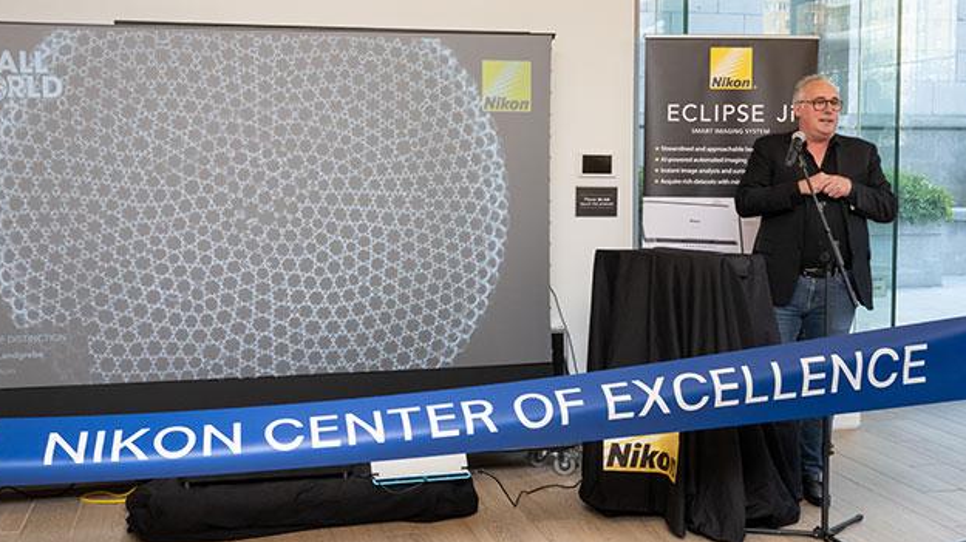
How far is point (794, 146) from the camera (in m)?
3.551
